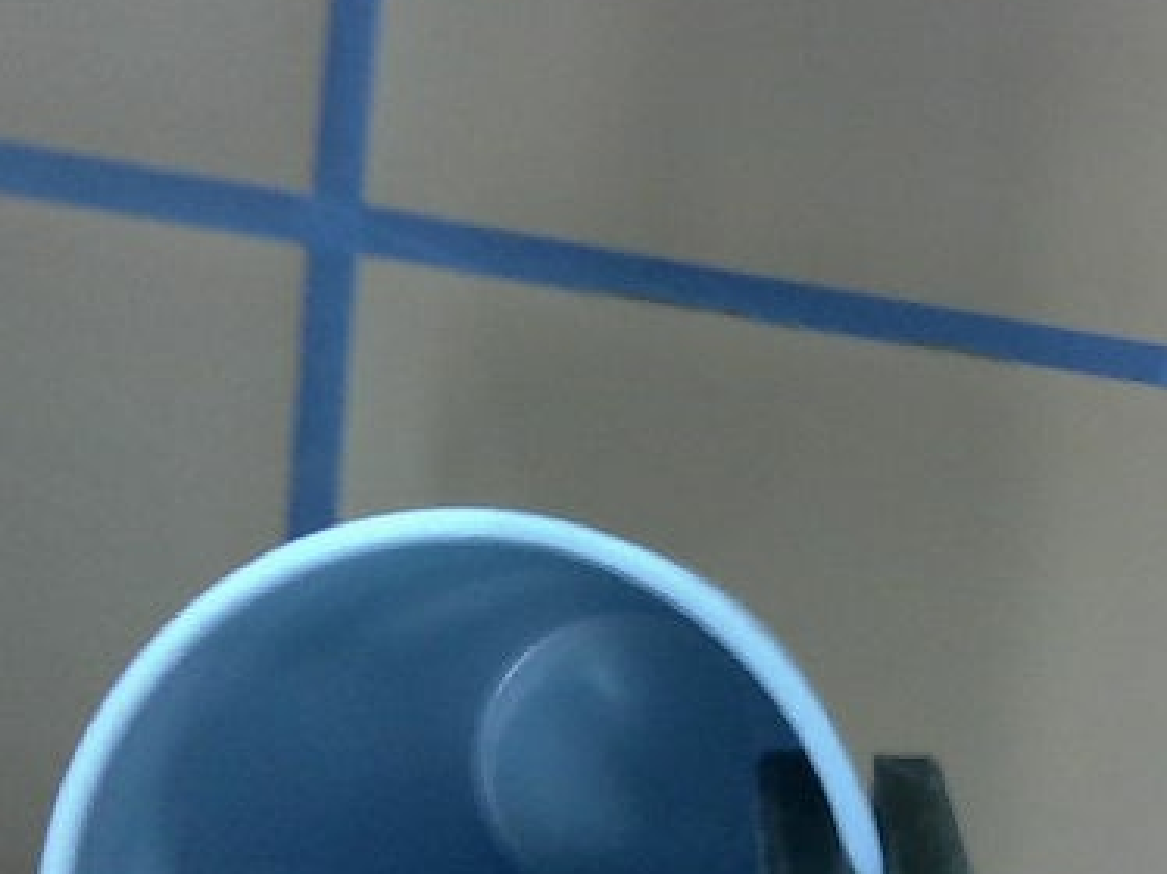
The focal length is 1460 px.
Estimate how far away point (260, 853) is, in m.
0.19
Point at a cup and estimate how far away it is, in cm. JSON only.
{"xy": [351, 819], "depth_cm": 20.8}
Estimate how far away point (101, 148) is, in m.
0.26
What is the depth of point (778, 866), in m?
0.14
